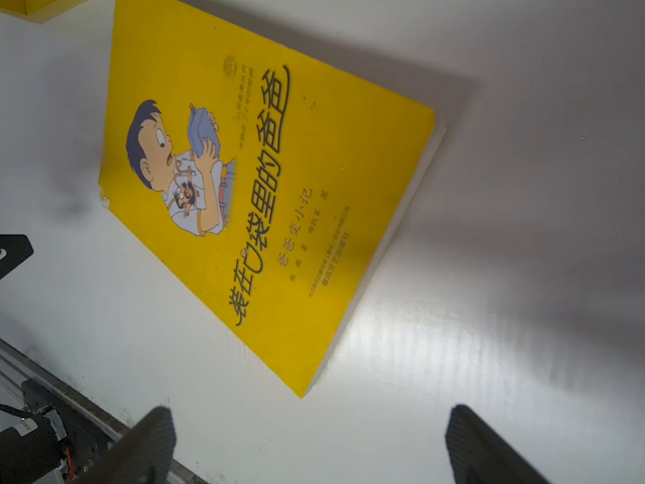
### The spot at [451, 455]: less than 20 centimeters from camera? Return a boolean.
True

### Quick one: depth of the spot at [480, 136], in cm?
Approximately 12.3 centimeters

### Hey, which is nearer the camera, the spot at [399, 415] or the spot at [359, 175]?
The spot at [359, 175]

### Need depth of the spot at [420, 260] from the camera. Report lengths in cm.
Approximately 14.1 centimeters

